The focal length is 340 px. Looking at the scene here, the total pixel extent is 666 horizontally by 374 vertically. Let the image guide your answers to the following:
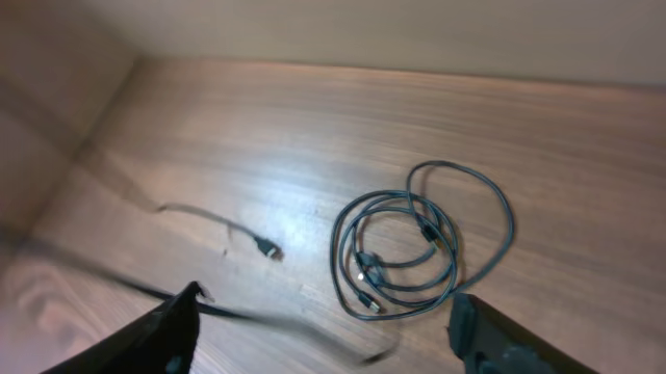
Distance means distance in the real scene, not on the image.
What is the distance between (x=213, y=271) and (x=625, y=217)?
1.791 feet

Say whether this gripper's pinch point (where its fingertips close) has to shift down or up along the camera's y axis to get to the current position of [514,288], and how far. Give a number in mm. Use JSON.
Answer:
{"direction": "down", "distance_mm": 80}

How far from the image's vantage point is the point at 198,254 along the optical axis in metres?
0.57

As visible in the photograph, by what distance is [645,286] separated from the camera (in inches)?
13.12

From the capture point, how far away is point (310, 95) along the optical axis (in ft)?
2.00

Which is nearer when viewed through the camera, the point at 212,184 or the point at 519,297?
the point at 519,297

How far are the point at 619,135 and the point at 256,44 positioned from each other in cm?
59.0

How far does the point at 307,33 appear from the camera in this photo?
1.862ft

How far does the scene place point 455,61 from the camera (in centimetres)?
49.2

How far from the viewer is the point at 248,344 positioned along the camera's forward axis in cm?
47.1

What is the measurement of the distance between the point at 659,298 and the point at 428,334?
225 mm

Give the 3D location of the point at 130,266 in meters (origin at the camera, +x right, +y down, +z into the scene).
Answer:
(-0.365, 0.148, 0.616)

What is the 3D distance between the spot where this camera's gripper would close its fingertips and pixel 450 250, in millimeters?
352

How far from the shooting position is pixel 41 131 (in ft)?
2.51

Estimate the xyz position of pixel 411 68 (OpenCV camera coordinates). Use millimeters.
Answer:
(132, -190, 541)

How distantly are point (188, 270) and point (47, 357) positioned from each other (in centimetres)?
33.1

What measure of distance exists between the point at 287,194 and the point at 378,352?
26.5 centimetres

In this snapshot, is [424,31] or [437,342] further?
[424,31]

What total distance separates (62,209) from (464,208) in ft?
2.81

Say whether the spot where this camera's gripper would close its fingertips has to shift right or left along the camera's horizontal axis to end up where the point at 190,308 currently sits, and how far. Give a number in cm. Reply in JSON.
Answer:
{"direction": "left", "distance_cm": 3.6}

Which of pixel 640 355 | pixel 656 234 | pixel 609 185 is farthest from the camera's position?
pixel 609 185

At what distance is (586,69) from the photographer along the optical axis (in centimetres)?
41.3

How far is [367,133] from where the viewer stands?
0.53 metres

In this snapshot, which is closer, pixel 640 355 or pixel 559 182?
pixel 640 355

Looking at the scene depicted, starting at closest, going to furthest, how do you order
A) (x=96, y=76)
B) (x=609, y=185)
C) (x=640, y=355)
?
(x=640, y=355), (x=609, y=185), (x=96, y=76)

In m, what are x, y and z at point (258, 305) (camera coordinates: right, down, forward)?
(-0.102, 0.173, 0.487)

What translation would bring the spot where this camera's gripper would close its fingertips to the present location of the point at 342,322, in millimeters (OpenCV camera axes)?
(17, 141, 338)
